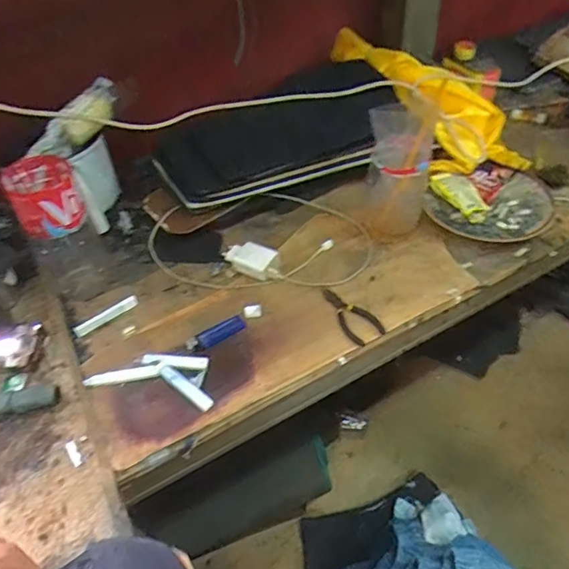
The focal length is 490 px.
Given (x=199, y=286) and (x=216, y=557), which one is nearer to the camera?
(x=199, y=286)

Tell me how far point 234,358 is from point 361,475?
0.838 meters

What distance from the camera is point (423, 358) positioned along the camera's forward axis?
1459mm

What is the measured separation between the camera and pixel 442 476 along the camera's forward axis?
1313mm

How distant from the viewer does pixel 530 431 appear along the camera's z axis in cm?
138.3

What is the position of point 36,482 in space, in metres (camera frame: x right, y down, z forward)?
(-0.264, 0.210, 0.524)

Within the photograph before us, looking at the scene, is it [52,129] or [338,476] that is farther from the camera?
[338,476]

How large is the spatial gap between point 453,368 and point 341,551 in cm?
60.3

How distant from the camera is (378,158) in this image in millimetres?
733

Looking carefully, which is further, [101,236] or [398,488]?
[398,488]

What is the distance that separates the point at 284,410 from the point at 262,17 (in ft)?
2.458

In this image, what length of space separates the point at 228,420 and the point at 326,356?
14.5 centimetres

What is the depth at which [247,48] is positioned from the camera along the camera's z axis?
0.995m

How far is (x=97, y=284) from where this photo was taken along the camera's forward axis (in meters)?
0.739

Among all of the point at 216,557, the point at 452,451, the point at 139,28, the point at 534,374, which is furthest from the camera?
the point at 534,374

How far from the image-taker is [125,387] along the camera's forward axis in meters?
0.614

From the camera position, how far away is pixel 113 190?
817 millimetres

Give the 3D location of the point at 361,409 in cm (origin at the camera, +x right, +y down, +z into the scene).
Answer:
(21.5, 35.0, 138.1)

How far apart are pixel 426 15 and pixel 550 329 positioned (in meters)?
1.071

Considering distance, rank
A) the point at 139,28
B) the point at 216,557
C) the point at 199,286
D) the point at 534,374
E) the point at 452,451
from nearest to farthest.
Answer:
the point at 139,28
the point at 199,286
the point at 216,557
the point at 452,451
the point at 534,374

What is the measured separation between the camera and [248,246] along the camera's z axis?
0.734m

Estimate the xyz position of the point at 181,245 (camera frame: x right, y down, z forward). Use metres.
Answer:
(-0.163, -0.062, 0.782)

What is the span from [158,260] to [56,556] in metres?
0.411
